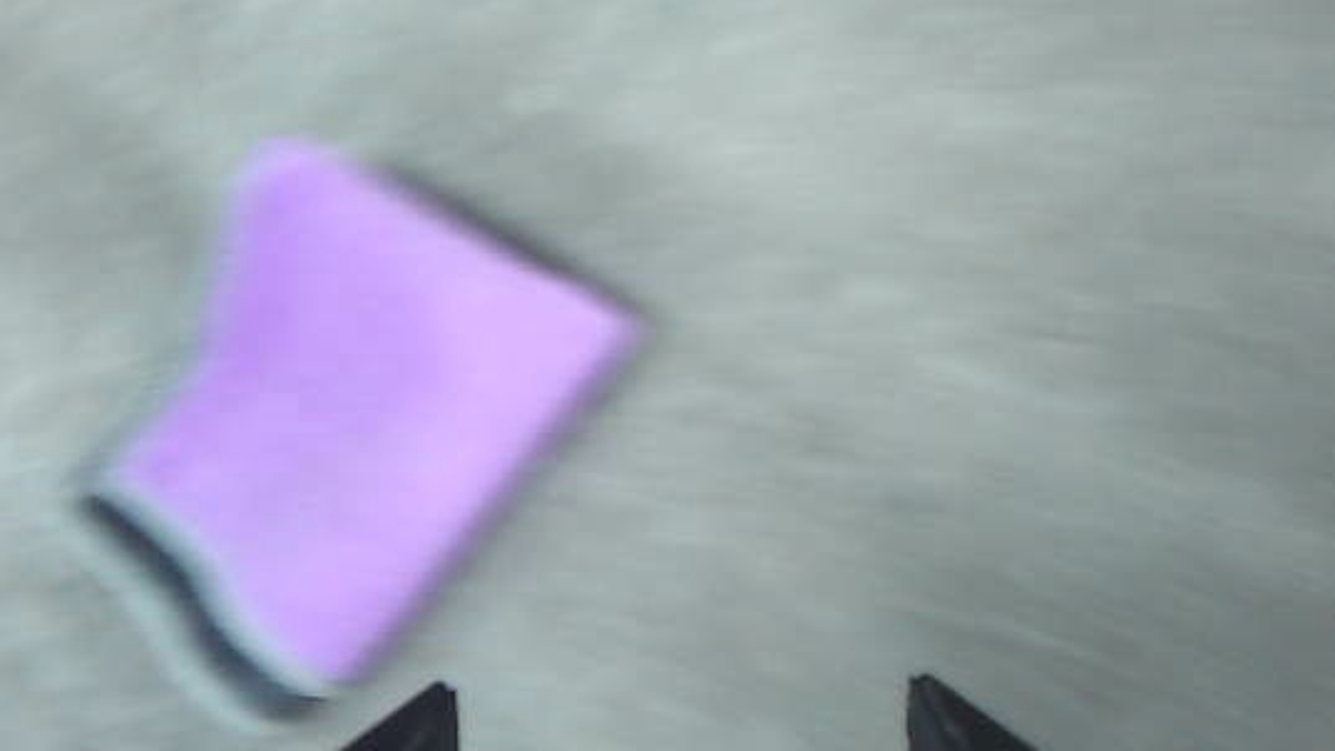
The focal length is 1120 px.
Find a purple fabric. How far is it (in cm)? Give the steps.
Position in the image: (389, 364)
Edge pixels: (229, 634), (457, 223)
Span in the image = √((457 − 229)² + (634 − 223)²) = 470 px
Physical span ≈ 11.9 cm
Depth = focal length × physical span ÷ span in the image = 1120 × 11.9 ÷ 470 = 28.4 cm
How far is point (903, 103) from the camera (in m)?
0.292
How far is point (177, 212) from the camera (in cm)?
36.6
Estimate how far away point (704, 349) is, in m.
0.286
